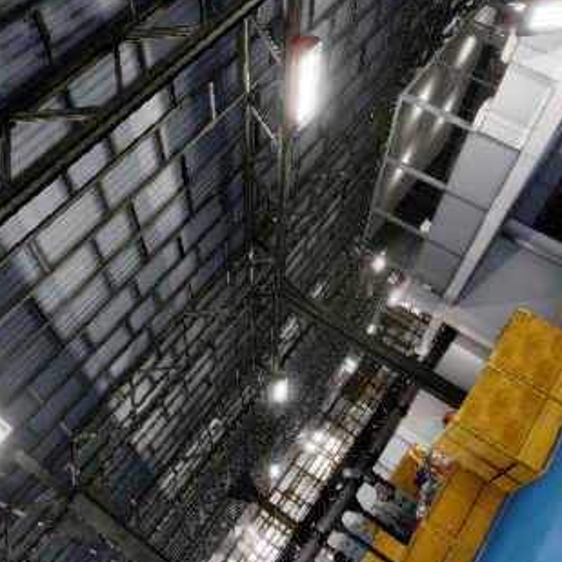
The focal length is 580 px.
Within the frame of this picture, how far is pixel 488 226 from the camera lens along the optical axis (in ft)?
49.3

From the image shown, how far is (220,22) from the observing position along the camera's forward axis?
8.17m

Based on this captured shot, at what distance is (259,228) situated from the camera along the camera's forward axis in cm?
1503

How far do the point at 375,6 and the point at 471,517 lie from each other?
43.7ft

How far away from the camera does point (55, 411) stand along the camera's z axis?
1169 cm

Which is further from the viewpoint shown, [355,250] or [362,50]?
[355,250]

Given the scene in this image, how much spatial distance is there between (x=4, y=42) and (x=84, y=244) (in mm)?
3605

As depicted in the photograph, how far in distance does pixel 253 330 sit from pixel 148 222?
922 cm

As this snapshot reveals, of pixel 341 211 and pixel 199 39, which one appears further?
pixel 341 211

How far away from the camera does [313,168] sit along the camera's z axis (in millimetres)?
17108

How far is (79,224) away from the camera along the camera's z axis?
9446 mm

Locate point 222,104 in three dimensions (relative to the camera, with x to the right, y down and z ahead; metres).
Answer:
(-1.12, -3.31, 11.39)

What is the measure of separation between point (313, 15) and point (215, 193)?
13.7ft

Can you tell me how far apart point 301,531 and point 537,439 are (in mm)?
7852

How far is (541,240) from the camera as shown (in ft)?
63.5

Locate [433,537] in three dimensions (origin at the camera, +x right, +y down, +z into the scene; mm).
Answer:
(3932, 6653, 14586)

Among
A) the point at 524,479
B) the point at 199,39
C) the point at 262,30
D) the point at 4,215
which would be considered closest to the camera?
the point at 4,215

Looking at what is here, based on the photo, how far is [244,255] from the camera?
53.2 ft

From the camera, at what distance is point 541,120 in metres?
12.2

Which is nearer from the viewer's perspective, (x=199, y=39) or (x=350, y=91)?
(x=199, y=39)

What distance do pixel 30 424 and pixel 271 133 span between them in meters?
7.51

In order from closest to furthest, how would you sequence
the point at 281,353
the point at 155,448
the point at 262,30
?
the point at 262,30 < the point at 155,448 < the point at 281,353

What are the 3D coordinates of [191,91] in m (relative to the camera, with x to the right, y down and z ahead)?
(-1.54, -3.19, 10.25)
